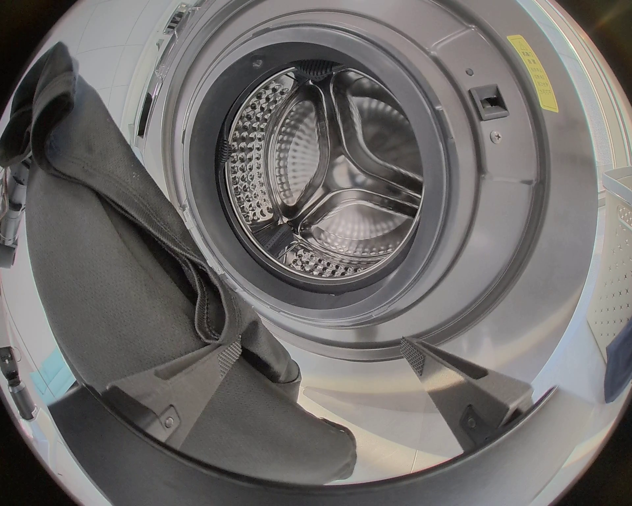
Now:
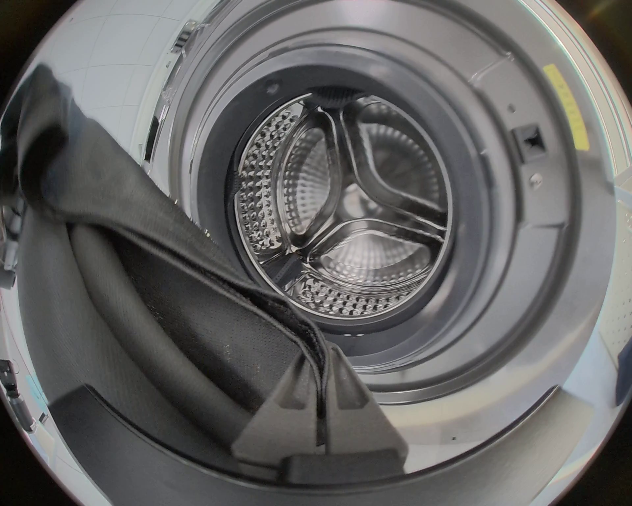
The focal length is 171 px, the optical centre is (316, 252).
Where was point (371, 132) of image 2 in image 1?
[362, 106]
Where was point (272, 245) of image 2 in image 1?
[263, 216]
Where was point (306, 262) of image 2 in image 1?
[297, 233]
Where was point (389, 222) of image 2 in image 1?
[377, 193]
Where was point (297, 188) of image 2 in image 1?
[288, 160]
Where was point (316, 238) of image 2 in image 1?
[306, 209]
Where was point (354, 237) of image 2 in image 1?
[343, 207]
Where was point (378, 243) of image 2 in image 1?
[367, 214]
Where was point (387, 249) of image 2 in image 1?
[376, 220]
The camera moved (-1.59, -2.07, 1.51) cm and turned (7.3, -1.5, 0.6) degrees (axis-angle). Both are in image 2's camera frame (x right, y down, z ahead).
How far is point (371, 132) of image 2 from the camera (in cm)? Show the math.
Same point in image 1: (362, 106)
Lens distortion: too large to triangulate
Depth by eye ≈ 32.7 cm
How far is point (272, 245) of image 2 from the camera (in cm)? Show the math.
Same point in image 1: (263, 216)
Lens distortion: small
Without the rotation = (263, 216) rotated by (-7.3, 1.5, -0.6) degrees = (269, 239)
Parallax in y = 239 - 245 = -6 px, too small to triangulate
Depth by eye ≈ 48.7 cm
